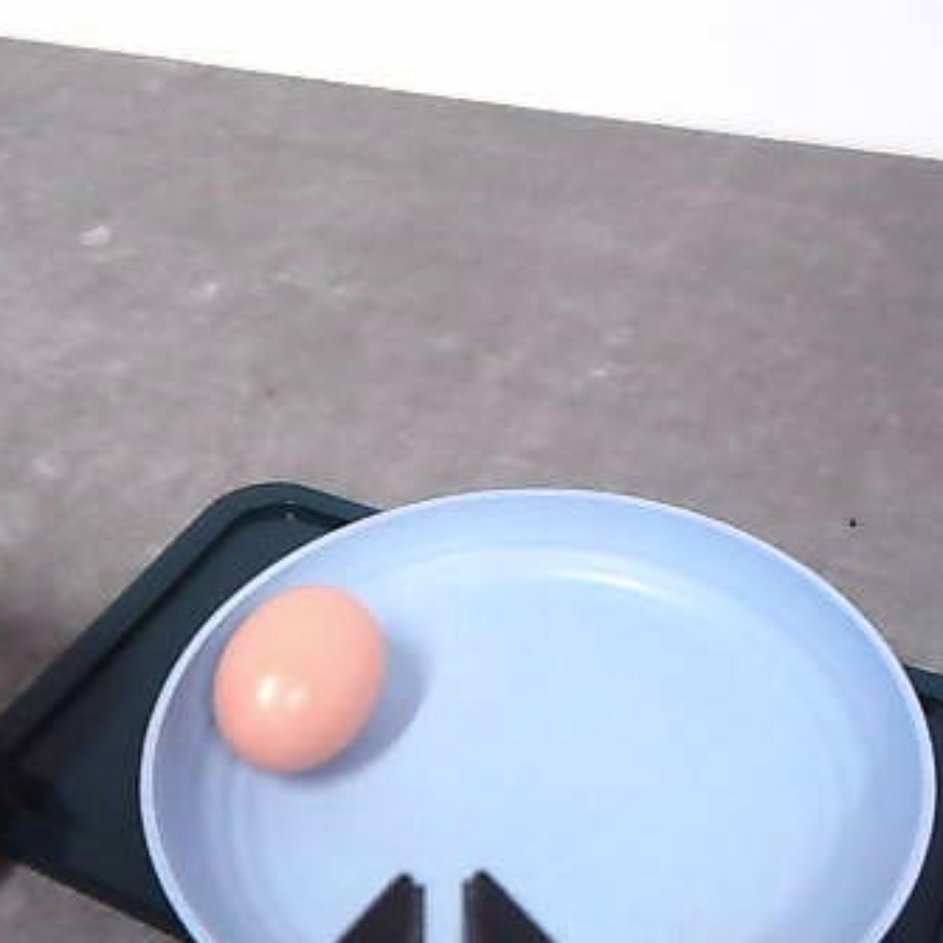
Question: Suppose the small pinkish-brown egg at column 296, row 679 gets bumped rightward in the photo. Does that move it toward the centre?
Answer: yes

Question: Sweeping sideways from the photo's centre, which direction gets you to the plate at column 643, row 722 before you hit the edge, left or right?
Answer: right

